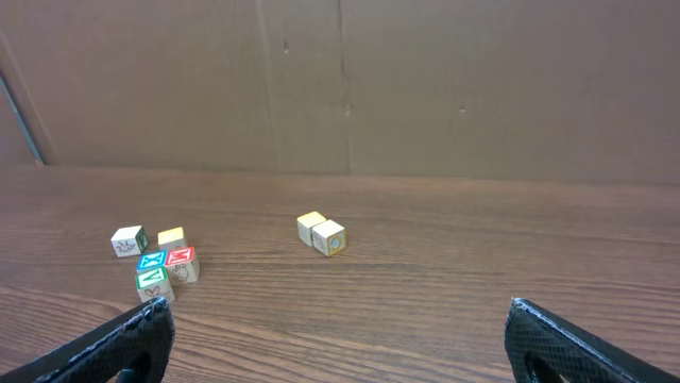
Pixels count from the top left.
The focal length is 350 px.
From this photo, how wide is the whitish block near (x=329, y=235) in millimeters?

41 millimeters

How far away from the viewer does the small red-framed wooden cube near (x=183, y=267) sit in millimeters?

391 millimeters

